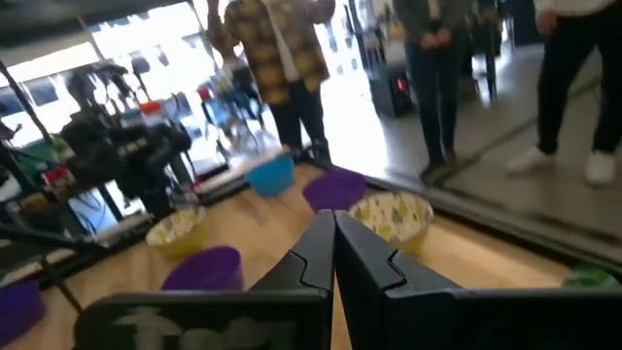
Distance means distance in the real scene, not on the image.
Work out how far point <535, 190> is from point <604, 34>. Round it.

0.81 m

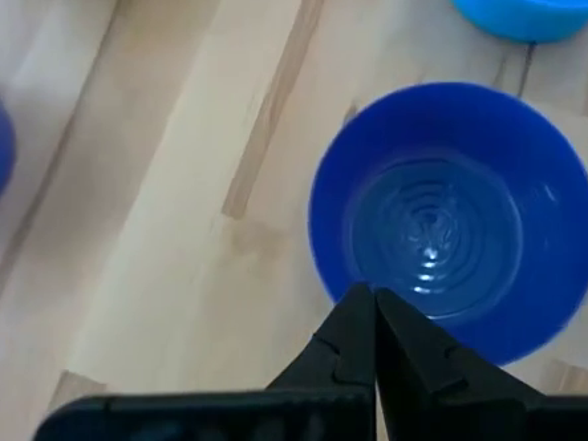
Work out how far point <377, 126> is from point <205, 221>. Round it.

0.10 m

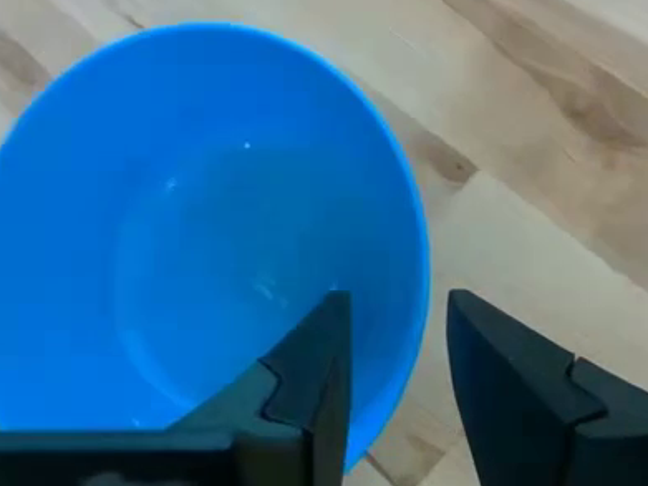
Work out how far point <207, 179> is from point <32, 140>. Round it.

0.05 m

